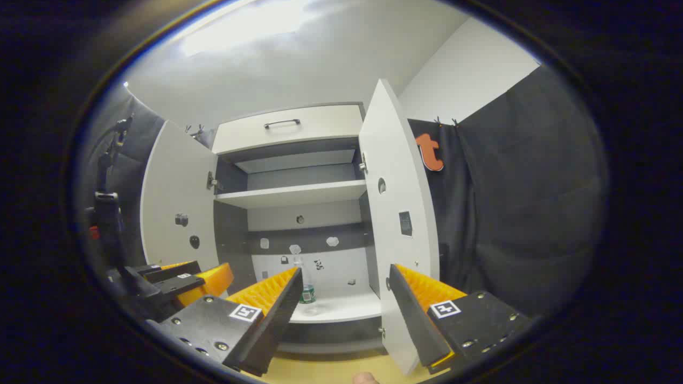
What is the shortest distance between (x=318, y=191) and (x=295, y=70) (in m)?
2.119

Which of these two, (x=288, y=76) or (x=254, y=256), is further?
(x=288, y=76)

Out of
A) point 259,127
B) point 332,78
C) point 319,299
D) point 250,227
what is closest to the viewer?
point 259,127

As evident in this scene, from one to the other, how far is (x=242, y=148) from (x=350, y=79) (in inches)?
89.25

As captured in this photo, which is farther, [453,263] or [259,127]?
[453,263]

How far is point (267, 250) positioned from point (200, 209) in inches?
15.52

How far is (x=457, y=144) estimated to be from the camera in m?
0.960

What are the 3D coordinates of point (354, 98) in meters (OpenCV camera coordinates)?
(0.199, -1.701, 2.406)

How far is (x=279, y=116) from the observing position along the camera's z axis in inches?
19.81

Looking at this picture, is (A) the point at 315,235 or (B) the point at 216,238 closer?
(B) the point at 216,238

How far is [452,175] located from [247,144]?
1051 mm

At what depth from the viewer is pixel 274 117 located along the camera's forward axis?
501mm

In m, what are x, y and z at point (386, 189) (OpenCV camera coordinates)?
(0.088, -0.006, 0.329)

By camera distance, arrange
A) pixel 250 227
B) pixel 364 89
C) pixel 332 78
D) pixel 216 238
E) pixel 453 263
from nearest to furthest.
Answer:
pixel 216 238 < pixel 250 227 < pixel 453 263 < pixel 332 78 < pixel 364 89

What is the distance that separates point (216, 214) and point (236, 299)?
0.474 m

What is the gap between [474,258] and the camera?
2.555 feet

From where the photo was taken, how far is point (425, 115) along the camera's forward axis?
5.706 ft

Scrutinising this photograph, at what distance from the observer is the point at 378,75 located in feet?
6.240

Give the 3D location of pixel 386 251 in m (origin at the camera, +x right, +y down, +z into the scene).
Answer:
(0.101, 0.152, 0.356)

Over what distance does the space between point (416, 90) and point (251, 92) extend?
226.7 centimetres

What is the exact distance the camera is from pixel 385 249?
363mm

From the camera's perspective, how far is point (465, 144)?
36.56 inches

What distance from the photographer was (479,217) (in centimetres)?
80.6
